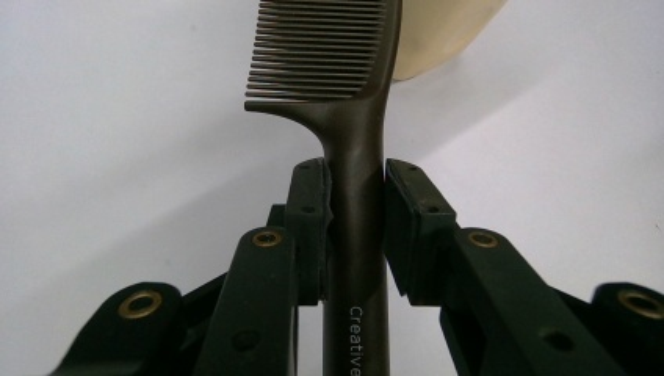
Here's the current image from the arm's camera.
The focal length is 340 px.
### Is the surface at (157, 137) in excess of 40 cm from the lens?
no

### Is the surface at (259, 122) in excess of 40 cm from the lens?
no

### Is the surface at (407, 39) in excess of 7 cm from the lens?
yes

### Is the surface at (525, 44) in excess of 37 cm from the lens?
no

